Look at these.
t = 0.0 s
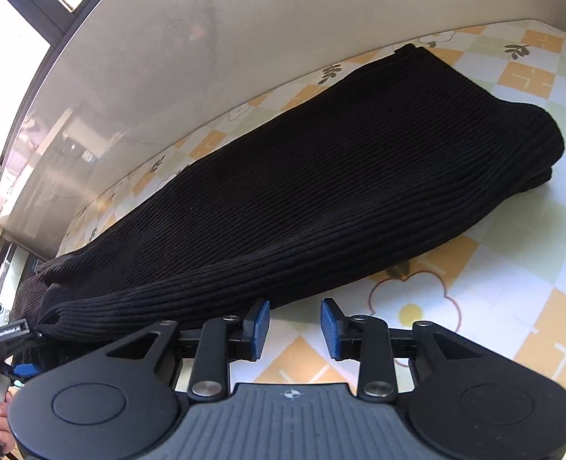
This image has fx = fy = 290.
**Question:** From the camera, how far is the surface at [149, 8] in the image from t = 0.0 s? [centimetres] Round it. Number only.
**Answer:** 25

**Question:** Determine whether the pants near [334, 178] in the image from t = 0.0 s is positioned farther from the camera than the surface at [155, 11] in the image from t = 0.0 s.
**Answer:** no

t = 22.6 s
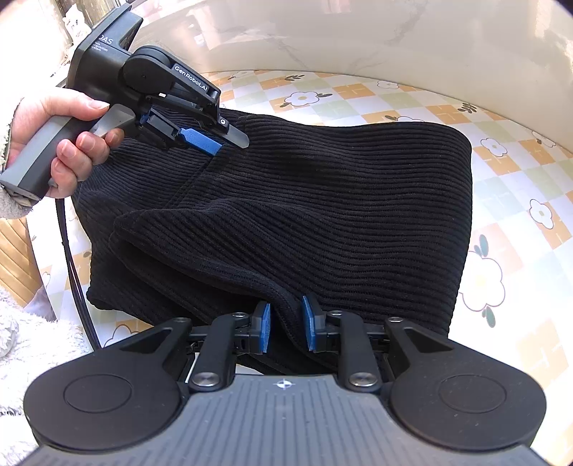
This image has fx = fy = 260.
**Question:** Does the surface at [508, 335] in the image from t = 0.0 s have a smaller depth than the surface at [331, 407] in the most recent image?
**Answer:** no

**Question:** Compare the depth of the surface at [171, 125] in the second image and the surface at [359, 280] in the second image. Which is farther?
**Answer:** surface at [171, 125] in the second image

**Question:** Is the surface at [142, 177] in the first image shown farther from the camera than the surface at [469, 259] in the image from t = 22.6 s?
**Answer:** yes

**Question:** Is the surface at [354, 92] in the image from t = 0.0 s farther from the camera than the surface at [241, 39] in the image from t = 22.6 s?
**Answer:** no

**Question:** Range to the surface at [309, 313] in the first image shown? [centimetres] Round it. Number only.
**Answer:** 17

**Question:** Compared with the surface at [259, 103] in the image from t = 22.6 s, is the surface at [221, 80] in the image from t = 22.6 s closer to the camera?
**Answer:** no

